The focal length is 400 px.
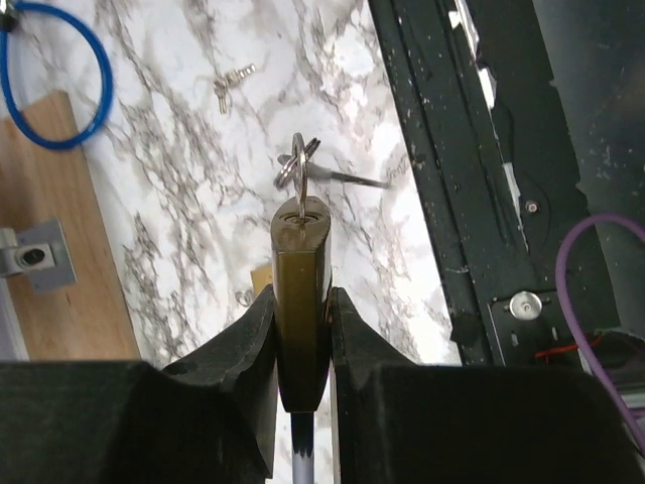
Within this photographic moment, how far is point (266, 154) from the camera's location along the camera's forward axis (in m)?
0.479

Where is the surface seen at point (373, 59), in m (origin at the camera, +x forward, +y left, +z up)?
(0.427, -0.052, 0.203)

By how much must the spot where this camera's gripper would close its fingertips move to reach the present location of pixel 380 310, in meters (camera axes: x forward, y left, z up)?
(0.308, -0.070, -0.054)

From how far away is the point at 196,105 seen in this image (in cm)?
50.2

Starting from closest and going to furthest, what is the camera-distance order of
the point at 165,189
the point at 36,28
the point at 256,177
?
the point at 256,177
the point at 165,189
the point at 36,28

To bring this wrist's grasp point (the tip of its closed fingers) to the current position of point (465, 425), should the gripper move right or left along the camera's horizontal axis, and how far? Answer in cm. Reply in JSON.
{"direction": "right", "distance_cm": 1.7}

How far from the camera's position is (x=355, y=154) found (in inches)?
17.54

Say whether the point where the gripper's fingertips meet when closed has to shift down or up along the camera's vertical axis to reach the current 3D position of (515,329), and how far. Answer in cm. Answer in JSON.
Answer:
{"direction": "down", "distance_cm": 6.7}

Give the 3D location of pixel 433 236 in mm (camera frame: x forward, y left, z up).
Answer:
(433, -119, 11)

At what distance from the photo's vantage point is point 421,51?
411 millimetres

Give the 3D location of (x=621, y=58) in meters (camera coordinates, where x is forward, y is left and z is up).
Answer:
(0.357, -0.270, 0.171)

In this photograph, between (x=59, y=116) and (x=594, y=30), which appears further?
(x=59, y=116)

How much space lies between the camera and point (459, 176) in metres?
0.415

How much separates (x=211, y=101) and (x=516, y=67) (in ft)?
1.147

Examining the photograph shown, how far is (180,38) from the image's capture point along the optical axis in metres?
0.498

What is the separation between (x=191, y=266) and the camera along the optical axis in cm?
53.3

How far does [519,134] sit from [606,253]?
14.2 cm

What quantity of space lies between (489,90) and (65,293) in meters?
0.642

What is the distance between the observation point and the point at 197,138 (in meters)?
0.508

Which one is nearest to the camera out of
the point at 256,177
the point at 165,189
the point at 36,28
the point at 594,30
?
the point at 594,30

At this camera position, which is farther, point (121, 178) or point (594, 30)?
point (121, 178)

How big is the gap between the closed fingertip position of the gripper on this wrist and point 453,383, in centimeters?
11.8

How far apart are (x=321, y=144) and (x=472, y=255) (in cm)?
20.8

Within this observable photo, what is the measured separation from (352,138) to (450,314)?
0.735 feet

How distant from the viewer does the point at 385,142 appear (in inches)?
17.06

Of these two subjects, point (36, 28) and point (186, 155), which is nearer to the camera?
point (186, 155)

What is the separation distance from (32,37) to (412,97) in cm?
56.5
